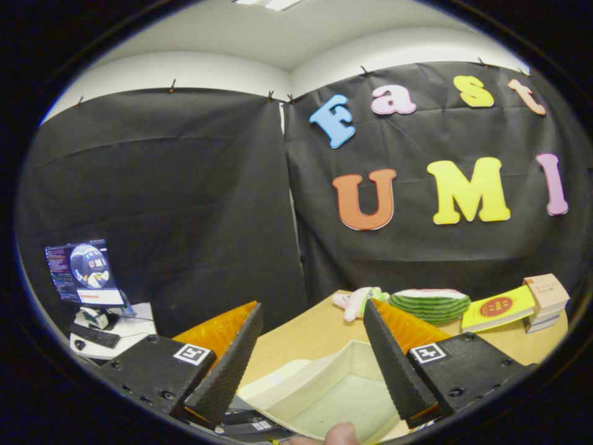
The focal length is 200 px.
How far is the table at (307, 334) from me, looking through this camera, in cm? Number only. 60.6
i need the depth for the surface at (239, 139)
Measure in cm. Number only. 93.3
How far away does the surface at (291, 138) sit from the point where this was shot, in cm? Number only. 106.1
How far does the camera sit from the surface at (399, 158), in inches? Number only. 28.9
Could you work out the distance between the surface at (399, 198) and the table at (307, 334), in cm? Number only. 71.6
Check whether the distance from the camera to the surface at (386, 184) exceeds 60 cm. Yes
